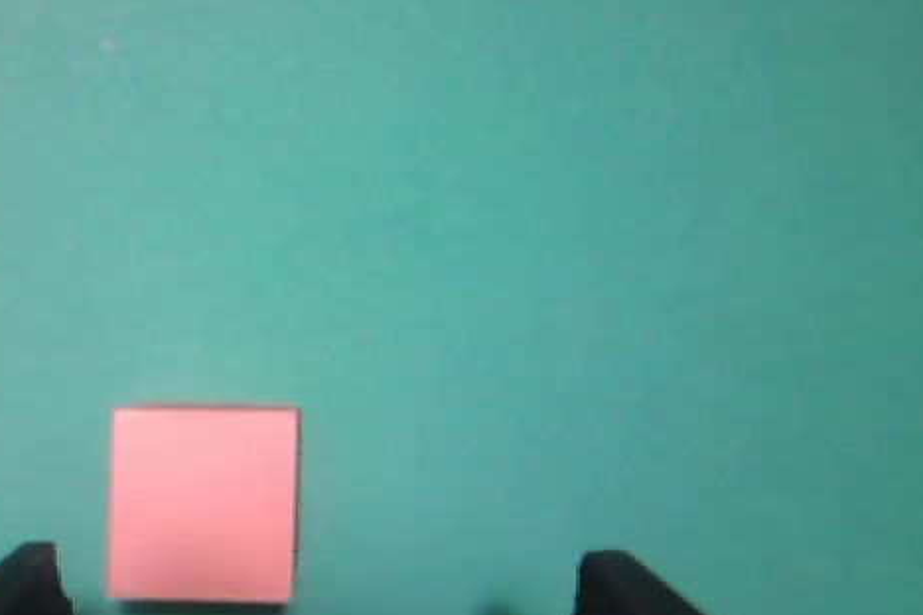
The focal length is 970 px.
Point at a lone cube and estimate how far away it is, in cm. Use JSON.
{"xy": [208, 505], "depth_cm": 15.8}
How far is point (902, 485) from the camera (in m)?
0.19
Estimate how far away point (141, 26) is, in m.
0.19
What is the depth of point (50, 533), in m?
0.19
